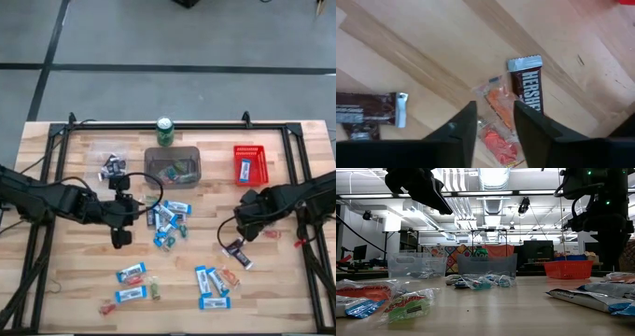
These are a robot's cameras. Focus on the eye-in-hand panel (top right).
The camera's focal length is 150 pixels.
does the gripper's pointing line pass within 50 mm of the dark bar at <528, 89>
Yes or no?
yes
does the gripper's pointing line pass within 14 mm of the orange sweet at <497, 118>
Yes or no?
no
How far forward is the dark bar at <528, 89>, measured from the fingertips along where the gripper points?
36 mm
